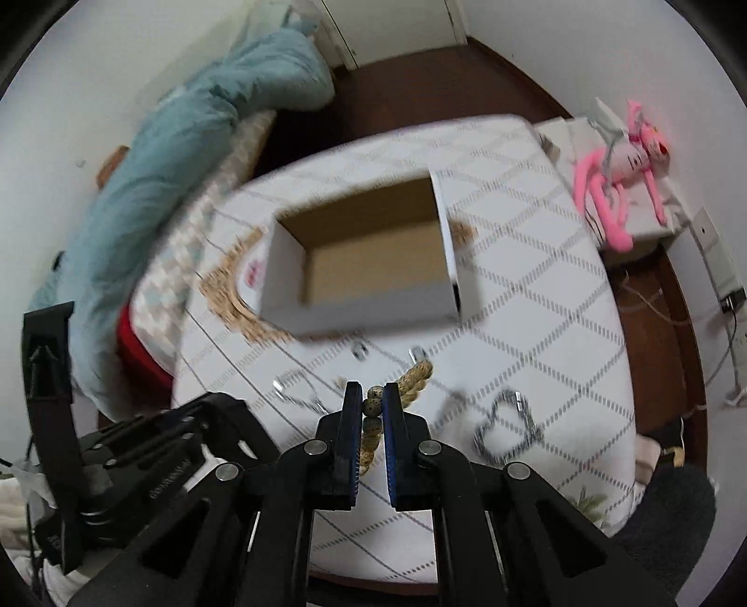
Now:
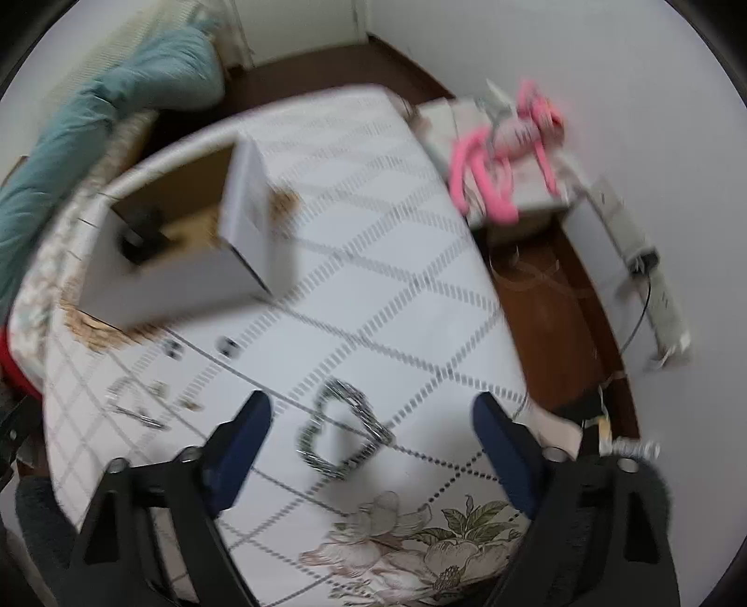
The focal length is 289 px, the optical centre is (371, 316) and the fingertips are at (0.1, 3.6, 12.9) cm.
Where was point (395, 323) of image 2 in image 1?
[552, 348]
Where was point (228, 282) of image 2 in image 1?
[433, 305]
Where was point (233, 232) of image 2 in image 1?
[453, 271]
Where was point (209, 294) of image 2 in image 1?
[412, 311]
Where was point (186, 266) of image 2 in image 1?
[400, 292]
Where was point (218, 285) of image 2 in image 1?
[425, 305]
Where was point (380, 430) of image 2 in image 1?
[536, 430]
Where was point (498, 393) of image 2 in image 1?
[617, 410]
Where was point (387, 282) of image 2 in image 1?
[550, 315]
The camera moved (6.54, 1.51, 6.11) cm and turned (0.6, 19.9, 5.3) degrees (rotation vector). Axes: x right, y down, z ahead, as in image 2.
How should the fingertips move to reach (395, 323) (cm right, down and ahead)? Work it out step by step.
Match in image 1: (552, 348)
Lens distortion: too large to triangulate
Estimated depth ≈ 20.4 cm
Right of the camera = (x - centre x) × depth / focal length = (395 - 371) × 20.4 / 289 = 1.7 cm
Down from the camera = (y - centre y) × depth / focal length = (323 - 316) × 20.4 / 289 = 0.5 cm
Offset = (right, down, depth) - fingertips = (1.7, 0.5, 20.4) - (0.1, 3.6, 12.9) = (1.6, -3.1, 7.5) cm
Would closing now pinch that exact spot? no
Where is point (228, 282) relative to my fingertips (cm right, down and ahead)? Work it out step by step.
Match in image 1: (433, 305)
Lens distortion: too large to triangulate
Estimated depth ≈ 18.2 cm
Right of the camera ≈ -10.0 cm
Down from the camera ≈ -2.4 cm
Offset = (right, down, depth) - fingertips = (-10.0, -2.4, 18.2) - (0.1, 3.6, 12.9) = (-10.1, -6.0, 5.3) cm
Would closing now pinch that exact spot? no
